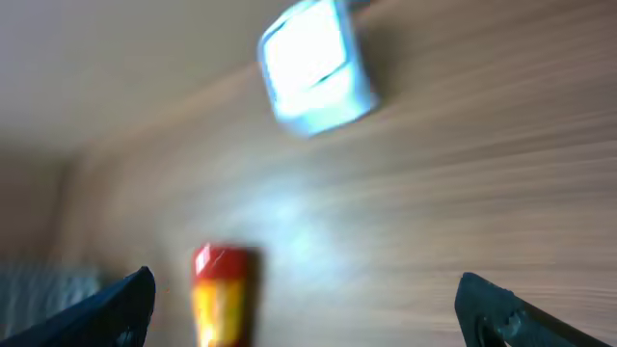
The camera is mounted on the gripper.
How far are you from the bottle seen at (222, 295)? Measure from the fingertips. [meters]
I'd put it at 0.325 m.
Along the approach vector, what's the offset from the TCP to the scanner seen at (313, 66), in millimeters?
Estimated 286 mm.
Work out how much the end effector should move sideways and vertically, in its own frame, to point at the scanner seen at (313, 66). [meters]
Move 0.007 m to the right and 0.034 m up.
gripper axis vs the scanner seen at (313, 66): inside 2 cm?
No.
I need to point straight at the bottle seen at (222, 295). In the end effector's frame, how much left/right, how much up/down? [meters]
To line the gripper up with the bottle seen at (222, 295) in its own frame, it should move 0.103 m to the left and 0.223 m down.
